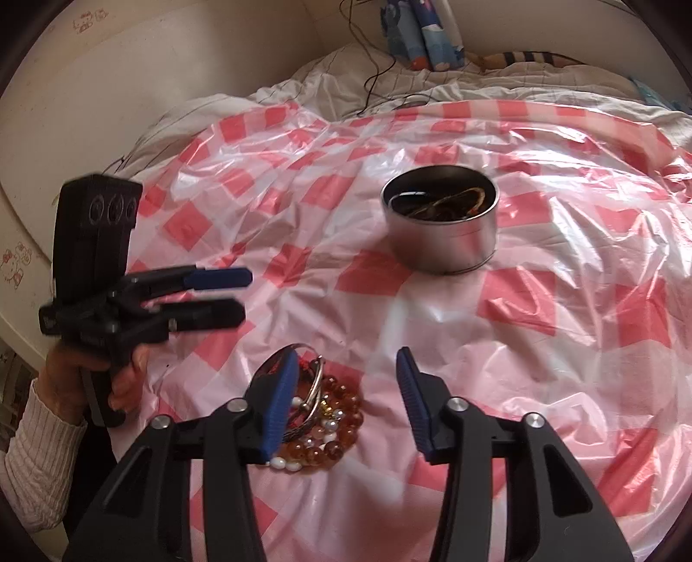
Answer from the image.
1. Camera-to-spot at (277, 391) range in cm? No need to be exact. Just the number.
9
2. Does the tin at (441, 225) appear deeper in the image than the spot at (177, 375)?
no
3. Camera distance of the spot at (366, 104) in cm? No need to be exact. Just the number.
65
4. The spot at (238, 386) is it farther from camera than the spot at (273, 209)?
no
5. Given the spot at (302, 355) and the spot at (496, 361), return the one closer to the camera.
spot at (496, 361)
6. Based on this photo, what's the distance between the tin at (441, 225) and the spot at (366, 104) in cm? No need to be exact. Just the number.
70
7. How far are the spot at (177, 375) and the spot at (238, 386) from each other in cm? No need to be exact. Just the number.
7
